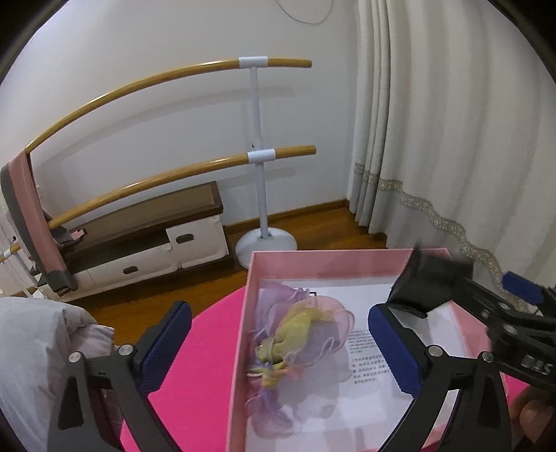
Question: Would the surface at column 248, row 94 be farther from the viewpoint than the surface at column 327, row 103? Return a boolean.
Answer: False

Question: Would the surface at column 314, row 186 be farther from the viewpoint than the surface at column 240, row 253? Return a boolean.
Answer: True

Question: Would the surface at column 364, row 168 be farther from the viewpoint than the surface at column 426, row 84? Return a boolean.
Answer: True

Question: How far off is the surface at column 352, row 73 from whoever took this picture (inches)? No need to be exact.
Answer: 40

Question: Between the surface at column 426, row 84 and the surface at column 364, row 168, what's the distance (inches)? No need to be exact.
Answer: 29

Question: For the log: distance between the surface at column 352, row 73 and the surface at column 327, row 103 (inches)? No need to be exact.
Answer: 11

